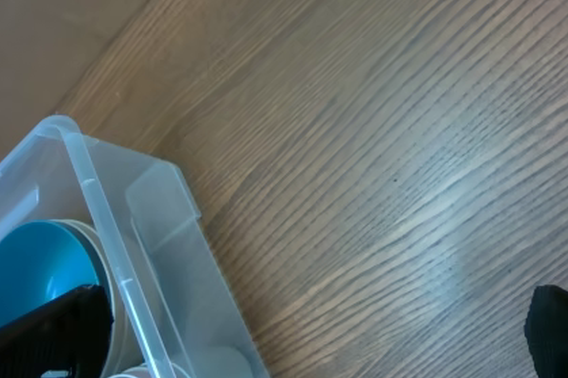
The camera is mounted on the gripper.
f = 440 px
The approach-axis offset between the TCP and the container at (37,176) is twenty-seven centimetres.
Laterally, the blue bowl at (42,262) lies away from the gripper tips by twenty-seven centimetres left.
In the photo, the container is found to the left of the gripper.
Depth-wise, along the approach, the blue bowl lies in front of the fingers by twenty-seven centimetres.
